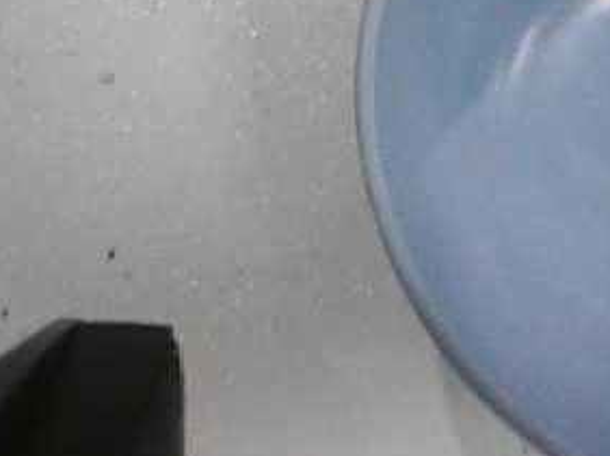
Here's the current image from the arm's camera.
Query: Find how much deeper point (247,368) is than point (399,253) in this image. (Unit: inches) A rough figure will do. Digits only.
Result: 2
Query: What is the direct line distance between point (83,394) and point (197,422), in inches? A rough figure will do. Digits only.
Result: 5
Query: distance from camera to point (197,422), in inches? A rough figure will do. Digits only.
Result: 9
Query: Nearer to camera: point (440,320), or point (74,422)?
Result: point (74,422)
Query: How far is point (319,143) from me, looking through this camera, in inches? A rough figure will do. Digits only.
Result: 9
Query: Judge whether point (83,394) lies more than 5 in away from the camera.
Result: Nope
